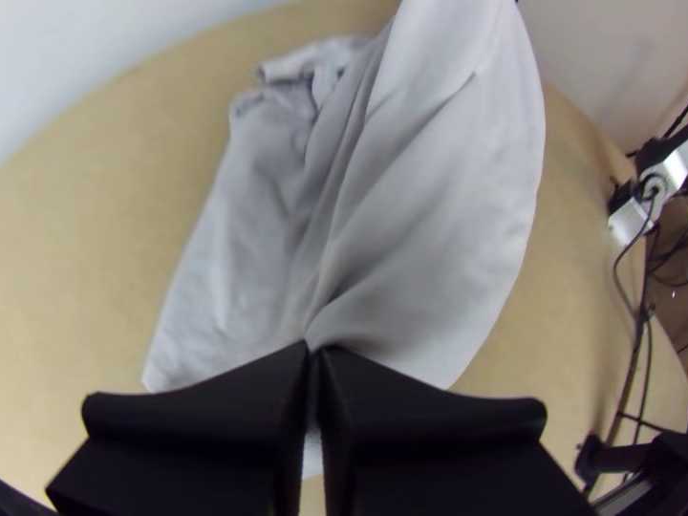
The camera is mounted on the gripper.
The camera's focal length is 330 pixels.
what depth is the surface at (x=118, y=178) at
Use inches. 10.4
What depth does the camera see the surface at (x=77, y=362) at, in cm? 18.9
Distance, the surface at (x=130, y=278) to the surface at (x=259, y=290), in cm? 11.1
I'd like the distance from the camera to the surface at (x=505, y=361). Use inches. 9.9
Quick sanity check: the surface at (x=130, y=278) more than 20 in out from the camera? no
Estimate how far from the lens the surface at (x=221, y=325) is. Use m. 0.222
